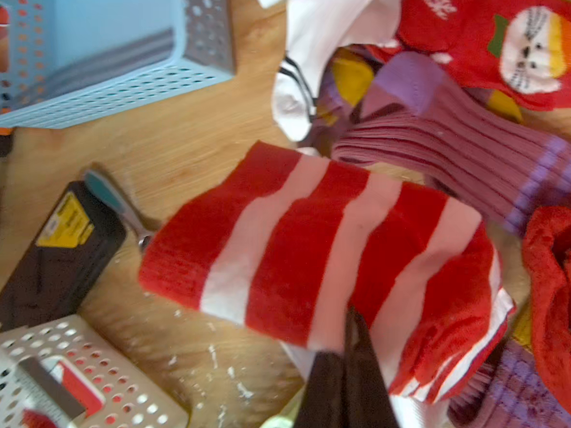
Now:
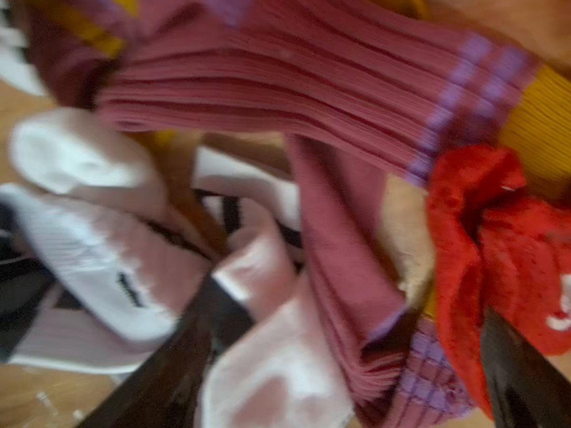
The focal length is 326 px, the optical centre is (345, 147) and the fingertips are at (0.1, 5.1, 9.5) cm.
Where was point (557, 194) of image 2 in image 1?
out of view
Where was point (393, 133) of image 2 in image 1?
[498, 192]
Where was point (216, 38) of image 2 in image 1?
[407, 121]
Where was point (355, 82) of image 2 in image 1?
[476, 155]
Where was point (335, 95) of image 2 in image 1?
[463, 161]
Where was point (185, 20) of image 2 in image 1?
[393, 111]
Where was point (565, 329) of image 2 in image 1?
out of view
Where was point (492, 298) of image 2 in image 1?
out of view
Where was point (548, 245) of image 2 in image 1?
out of view
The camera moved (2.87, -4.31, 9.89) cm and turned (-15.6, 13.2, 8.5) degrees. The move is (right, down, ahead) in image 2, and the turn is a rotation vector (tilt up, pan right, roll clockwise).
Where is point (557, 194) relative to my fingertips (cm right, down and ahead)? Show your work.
Match in image 1: out of view, so can't triangulate
Depth by eye ≈ 16.2 cm
Right of the camera = (x − centre x) × depth / focal length = (557 − 345) × 16.2 / 326 = 10.5 cm
Down from the camera = (y − centre y) × depth / focal length = (194 − 147) × 16.2 / 326 = 2.3 cm
Offset = (right, down, depth) − fingertips = (10.5, 2.3, 16.2) − (0.1, 5.1, 9.5) = (10.4, -2.8, 6.7) cm
If I closed now, would that point be between the fingertips? no
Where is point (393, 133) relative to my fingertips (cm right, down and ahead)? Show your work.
Match in image 1: (498, 192)
Lens distortion: small, but non-square pixels can throw off triangulation
Depth by eye ≈ 15.1 cm
Right of the camera = (x − centre x) × depth / focal length = (393 − 345) × 15.1 / 326 = 2.2 cm
Down from the camera = (y − centre y) × depth / focal length = (133 − 147) × 15.1 / 326 = -0.6 cm
Offset = (right, down, depth) − fingertips = (2.2, -0.6, 15.1) − (0.1, 5.1, 9.5) = (2.1, -5.7, 5.6) cm
If I closed now, would that point be between the fingertips? no
